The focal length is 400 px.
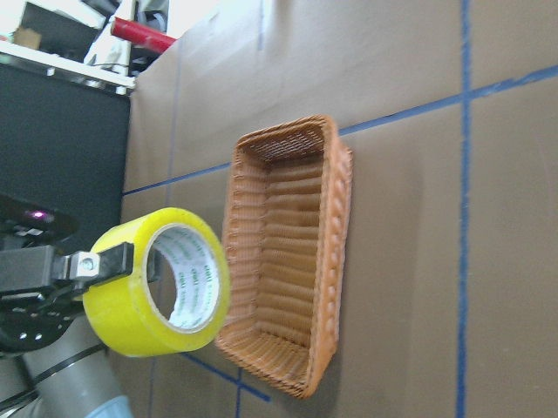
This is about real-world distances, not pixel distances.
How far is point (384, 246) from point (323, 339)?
0.132m

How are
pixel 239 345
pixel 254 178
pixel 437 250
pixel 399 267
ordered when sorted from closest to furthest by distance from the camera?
pixel 437 250, pixel 399 267, pixel 239 345, pixel 254 178

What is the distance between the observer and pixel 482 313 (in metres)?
0.386

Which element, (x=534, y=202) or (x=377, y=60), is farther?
(x=377, y=60)

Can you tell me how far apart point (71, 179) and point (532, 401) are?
4.363 ft

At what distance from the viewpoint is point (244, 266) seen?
66.3 cm

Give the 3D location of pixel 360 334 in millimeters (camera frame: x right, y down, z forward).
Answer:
(100, 158, 500)

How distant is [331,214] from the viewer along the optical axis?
1.590ft

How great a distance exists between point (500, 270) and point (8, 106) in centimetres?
136.6

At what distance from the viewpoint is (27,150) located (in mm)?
1232

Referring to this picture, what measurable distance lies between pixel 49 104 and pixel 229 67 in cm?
74.9

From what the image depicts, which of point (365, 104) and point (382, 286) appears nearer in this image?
point (382, 286)

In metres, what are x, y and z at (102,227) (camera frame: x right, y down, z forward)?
(-0.592, 0.067, 1.345)

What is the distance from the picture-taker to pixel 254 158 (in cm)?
66.4

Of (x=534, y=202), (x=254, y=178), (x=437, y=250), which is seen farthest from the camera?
(x=254, y=178)

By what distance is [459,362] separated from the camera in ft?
1.309

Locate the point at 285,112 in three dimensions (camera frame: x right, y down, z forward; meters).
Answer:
(0.009, -0.159, 0.675)

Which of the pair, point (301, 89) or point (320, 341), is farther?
point (301, 89)

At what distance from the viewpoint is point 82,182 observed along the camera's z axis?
4.319 feet

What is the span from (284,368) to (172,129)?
2.467 feet

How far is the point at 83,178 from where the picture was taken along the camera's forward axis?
1319mm

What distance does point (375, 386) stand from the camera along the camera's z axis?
0.475 meters

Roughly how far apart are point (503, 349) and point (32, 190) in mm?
1310
